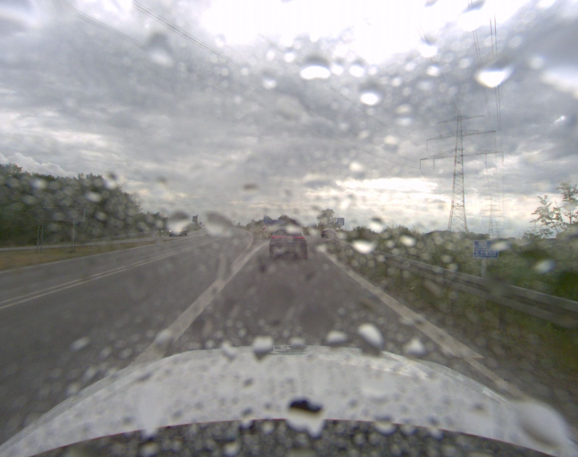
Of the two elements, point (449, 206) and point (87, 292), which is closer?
point (449, 206)

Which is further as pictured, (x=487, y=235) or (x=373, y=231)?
(x=373, y=231)

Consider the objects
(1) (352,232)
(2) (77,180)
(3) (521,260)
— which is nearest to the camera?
(3) (521,260)

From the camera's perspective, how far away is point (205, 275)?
31.7ft

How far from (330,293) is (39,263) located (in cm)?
1313

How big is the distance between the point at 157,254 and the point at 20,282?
7.78 m

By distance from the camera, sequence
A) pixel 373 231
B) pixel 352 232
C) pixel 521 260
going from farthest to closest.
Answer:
pixel 352 232 → pixel 373 231 → pixel 521 260

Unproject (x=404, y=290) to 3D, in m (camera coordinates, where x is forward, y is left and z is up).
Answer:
(8.13, -2.85, -1.52)

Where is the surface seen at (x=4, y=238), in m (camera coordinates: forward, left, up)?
(36.99, 34.06, -1.20)

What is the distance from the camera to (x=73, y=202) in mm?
44082

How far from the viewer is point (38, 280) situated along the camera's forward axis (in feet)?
29.5

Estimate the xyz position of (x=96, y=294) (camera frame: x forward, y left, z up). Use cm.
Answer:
(703, 433, -146)

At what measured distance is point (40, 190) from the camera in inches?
1667

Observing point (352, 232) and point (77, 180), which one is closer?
point (352, 232)

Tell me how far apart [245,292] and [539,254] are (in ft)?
22.6

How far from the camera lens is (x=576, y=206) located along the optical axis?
7.36 m

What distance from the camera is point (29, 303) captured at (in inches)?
245

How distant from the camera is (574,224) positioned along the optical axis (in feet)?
24.8

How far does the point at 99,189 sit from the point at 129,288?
51281 millimetres

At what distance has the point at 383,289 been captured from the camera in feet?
25.7

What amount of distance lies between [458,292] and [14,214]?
49.6 meters

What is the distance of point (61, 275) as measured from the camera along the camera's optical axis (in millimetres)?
9771

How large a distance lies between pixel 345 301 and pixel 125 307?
4163 millimetres
